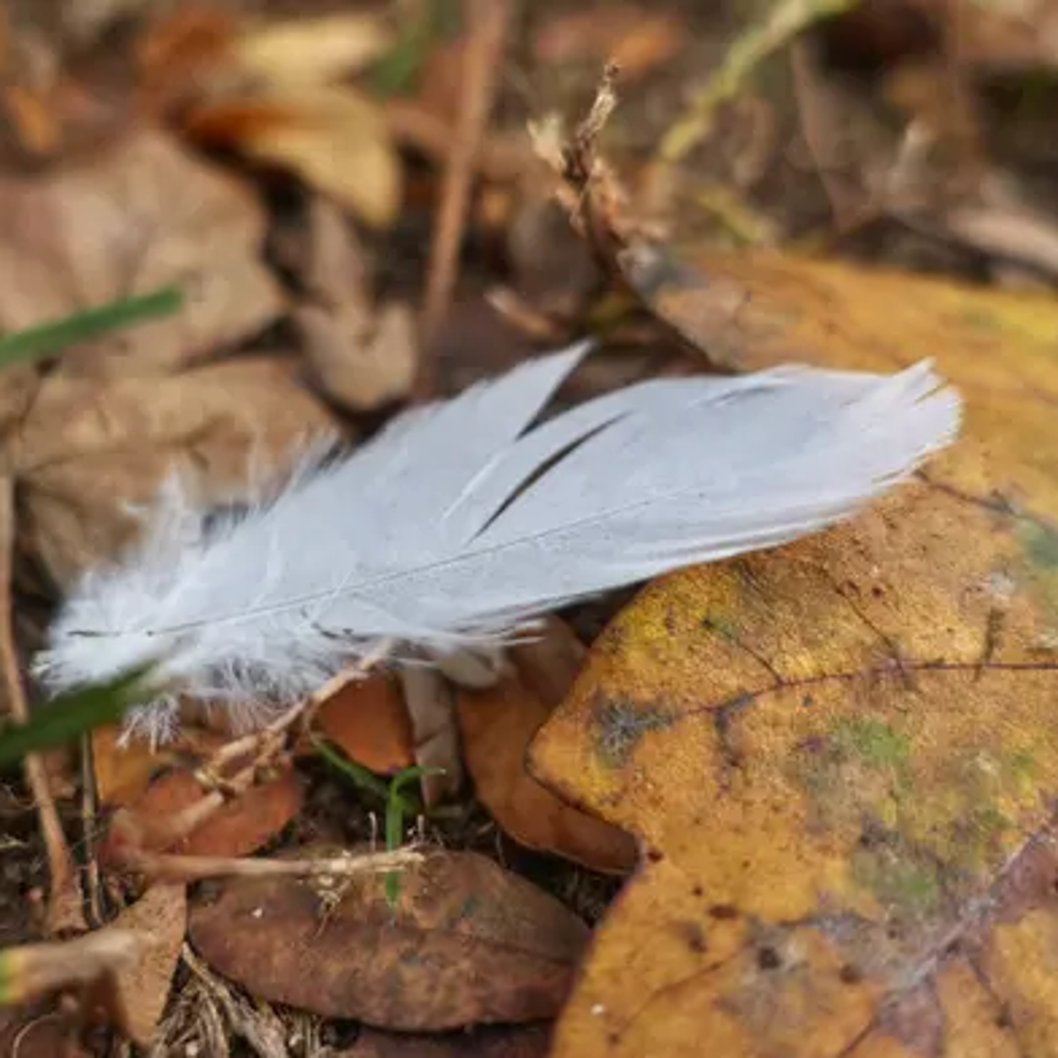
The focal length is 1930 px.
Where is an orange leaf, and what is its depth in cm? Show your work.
Location: (508, 754)
Edge pixels: (514, 654), (565, 856)
Apparent size = √((565 − 514)² + (856 − 654)²) = 208 px
Actual size ≈ 1.4 cm
Depth = focal length × actual size ÷ apparent size = 1930 × 1.4 ÷ 208 = 13.0 cm
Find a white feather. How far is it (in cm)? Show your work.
Location: (489, 519)
Edge pixels: (36, 665), (951, 398)
Apparent size = √((951 − 36)² + (665 − 398)²) = 953 px
Actual size ≈ 6.6 cm
Depth = focal length × actual size ÷ apparent size = 1930 × 6.6 ÷ 953 = 13.4 cm
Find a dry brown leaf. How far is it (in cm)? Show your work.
Location: (400, 945)
Edge pixels: (192, 935), (581, 951)
Apparent size = √((581 − 192)² + (951 − 935)²) = 389 px
Actual size ≈ 2.5 cm
Depth = focal length × actual size ÷ apparent size = 1930 × 2.5 ÷ 389 = 12.4 cm
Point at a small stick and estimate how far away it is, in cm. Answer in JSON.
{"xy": [17, 711], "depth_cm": 13.7}
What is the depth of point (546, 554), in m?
0.130
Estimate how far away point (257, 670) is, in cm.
13.3
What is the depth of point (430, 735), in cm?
13.5
